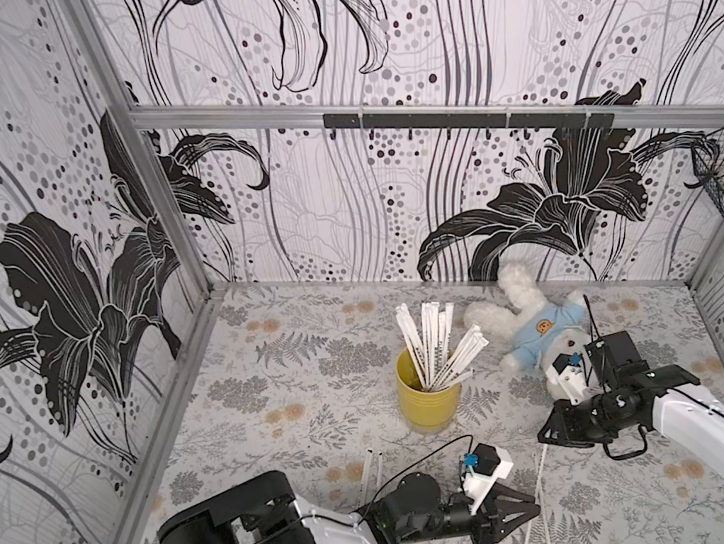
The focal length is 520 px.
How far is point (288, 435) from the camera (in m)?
0.989
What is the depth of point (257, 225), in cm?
114.8
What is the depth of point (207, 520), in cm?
48.6
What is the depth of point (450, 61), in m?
0.887
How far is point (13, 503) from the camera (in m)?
0.714
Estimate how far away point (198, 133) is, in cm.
98.4
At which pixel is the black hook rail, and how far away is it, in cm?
(329, 120), 92.0 cm
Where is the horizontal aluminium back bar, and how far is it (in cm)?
(456, 116), 94.9 cm
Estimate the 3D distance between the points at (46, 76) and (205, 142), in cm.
27.6
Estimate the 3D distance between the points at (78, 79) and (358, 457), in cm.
78.0
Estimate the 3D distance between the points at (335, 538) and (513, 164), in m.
0.792
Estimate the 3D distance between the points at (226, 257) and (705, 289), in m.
1.146
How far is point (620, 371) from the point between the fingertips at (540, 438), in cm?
21.6
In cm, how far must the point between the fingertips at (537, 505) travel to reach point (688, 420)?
26.8
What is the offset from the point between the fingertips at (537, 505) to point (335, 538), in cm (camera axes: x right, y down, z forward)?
-26.0, -3.0, -19.8
